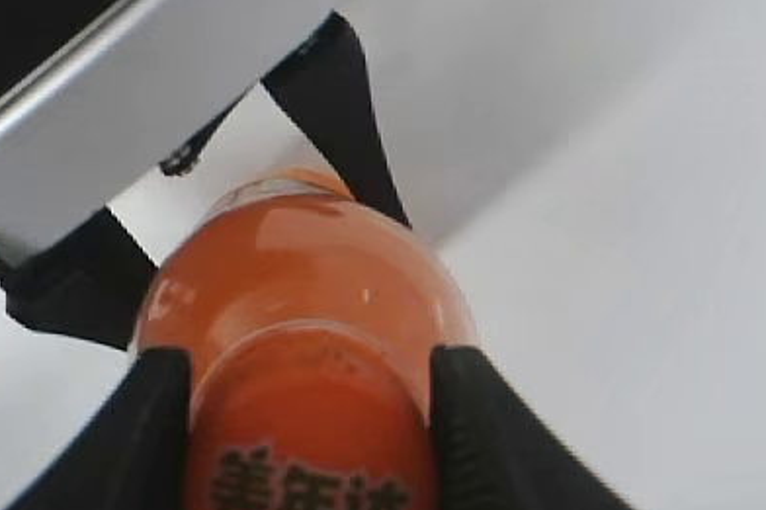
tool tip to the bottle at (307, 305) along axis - 2.1 centimeters
